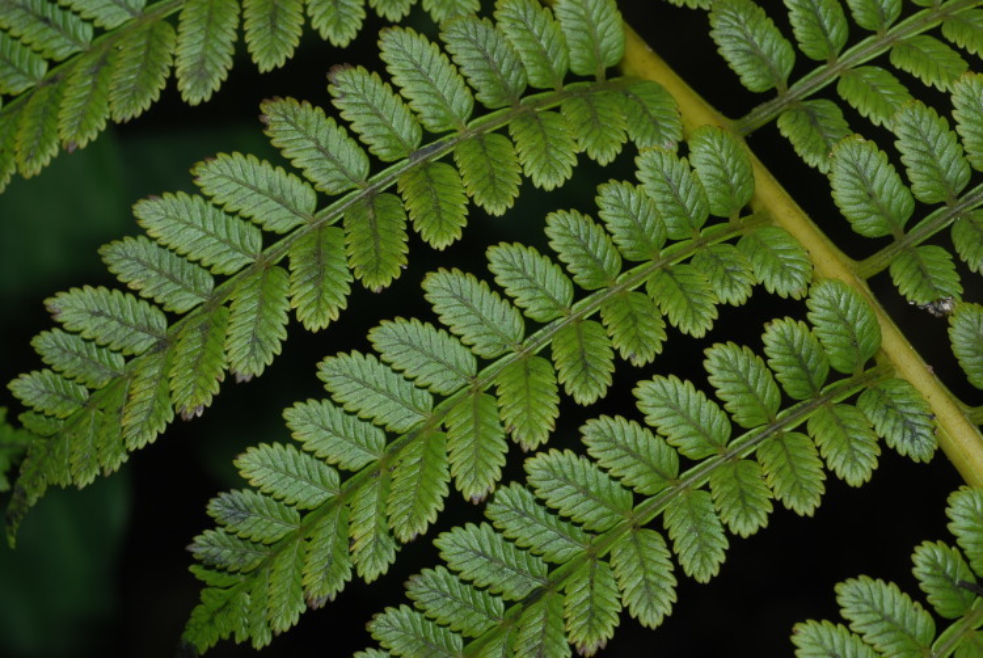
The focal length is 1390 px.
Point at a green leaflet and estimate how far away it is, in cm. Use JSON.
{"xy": [257, 190], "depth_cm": 31.5}
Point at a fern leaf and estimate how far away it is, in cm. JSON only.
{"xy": [199, 231], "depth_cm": 31.3}
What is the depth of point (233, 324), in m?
0.309
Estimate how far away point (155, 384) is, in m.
0.307
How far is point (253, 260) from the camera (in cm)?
31.5
